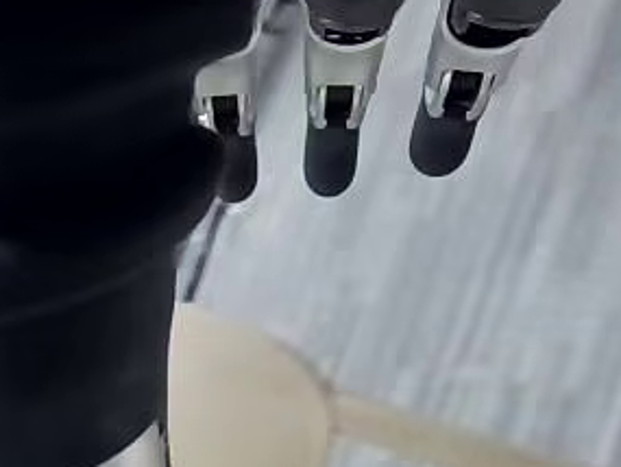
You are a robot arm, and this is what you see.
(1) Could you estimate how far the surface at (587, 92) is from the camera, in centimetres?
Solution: 122.7
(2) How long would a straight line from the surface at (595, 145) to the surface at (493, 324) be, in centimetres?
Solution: 33.3
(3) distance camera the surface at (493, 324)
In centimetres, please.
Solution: 117.6
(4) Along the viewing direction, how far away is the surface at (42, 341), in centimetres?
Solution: 5.8
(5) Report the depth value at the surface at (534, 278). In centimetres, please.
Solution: 114.9
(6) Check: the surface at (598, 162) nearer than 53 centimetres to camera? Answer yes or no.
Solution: no
